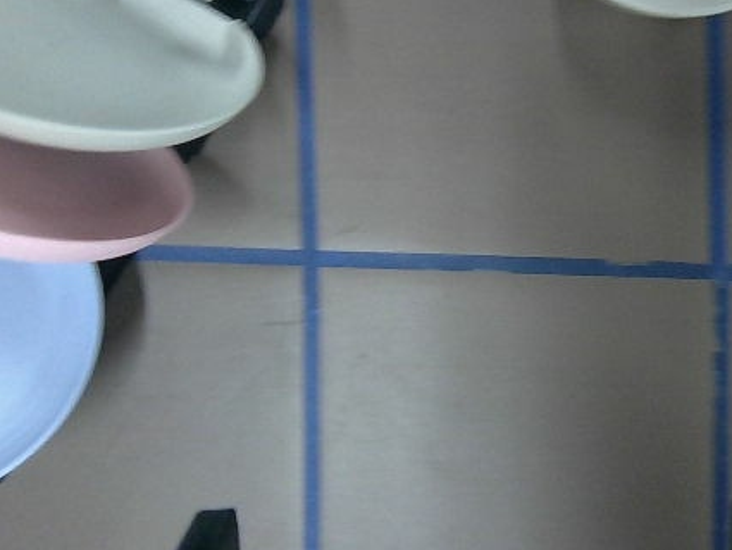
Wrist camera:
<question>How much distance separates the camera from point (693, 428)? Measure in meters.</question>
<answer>Around 0.452 meters.</answer>
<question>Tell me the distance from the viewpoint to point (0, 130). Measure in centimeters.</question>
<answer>Somewhere near 33.1 centimeters.</answer>
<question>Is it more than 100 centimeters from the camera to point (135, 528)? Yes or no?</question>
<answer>no</answer>
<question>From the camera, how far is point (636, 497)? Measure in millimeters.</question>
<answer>Depth: 462 millimeters.</answer>
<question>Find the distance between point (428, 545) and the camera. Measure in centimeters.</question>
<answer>That's 48.2 centimeters.</answer>
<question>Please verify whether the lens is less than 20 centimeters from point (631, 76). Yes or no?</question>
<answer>no</answer>
